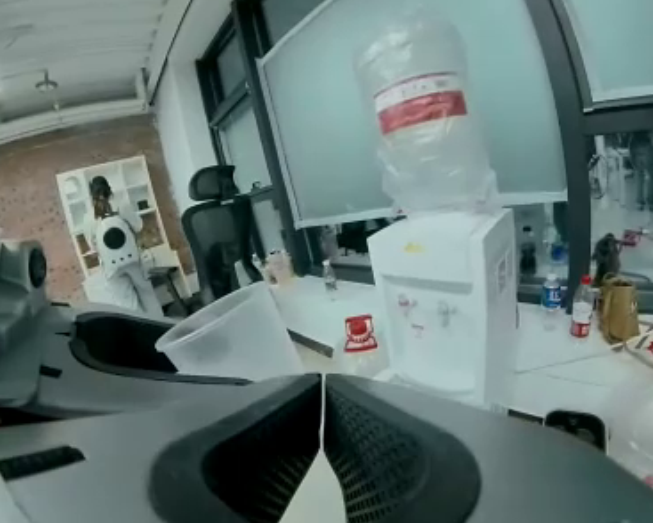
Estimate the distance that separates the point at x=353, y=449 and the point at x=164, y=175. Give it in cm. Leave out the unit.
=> 362.1
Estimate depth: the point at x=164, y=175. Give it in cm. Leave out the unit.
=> 290.4
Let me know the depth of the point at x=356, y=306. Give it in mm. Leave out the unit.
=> 1338
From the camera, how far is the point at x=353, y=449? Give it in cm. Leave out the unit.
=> 8.5
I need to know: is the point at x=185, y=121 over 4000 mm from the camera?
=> No
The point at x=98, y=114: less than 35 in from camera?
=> No
